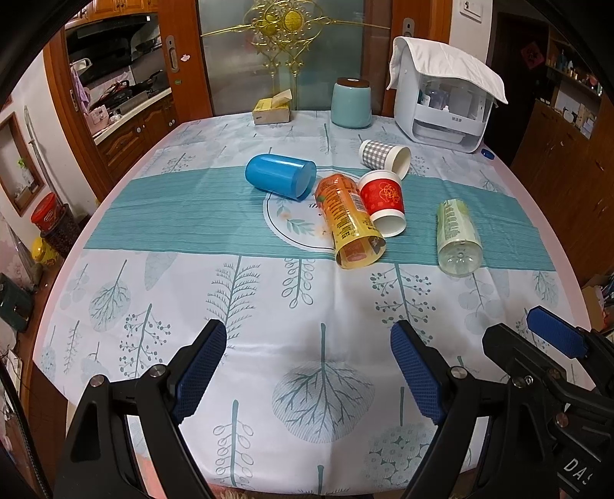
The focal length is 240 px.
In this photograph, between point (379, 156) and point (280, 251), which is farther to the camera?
point (379, 156)

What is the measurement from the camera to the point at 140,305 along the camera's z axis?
0.855ft

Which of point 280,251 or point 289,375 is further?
point 280,251

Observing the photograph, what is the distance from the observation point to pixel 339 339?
9.49 inches

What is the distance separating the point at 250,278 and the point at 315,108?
688 millimetres

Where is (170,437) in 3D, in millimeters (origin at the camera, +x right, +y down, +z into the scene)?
(-38, 49, 44)

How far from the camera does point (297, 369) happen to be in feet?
0.73

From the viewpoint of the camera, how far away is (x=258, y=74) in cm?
59.6

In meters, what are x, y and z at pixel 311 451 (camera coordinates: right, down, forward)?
(0.006, 0.181, 0.170)

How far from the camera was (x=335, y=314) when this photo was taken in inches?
10.18

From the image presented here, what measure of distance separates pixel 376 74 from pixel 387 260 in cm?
68.8

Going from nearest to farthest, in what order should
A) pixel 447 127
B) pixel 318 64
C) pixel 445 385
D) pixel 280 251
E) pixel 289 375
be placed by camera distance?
1. pixel 445 385
2. pixel 289 375
3. pixel 280 251
4. pixel 447 127
5. pixel 318 64

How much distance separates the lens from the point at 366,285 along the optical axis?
281mm

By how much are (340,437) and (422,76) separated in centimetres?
67.1

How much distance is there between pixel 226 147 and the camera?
506 mm

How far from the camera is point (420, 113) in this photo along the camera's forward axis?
446 millimetres

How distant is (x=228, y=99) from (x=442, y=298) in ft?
2.80

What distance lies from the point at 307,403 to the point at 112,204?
22.21 inches

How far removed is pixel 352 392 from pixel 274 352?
0.09 m

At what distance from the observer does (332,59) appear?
55.0 centimetres

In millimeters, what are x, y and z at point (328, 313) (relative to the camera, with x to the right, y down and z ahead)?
(26, 59, 259)

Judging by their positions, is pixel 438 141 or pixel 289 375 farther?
pixel 438 141

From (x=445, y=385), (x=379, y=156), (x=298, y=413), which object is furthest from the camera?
(x=379, y=156)
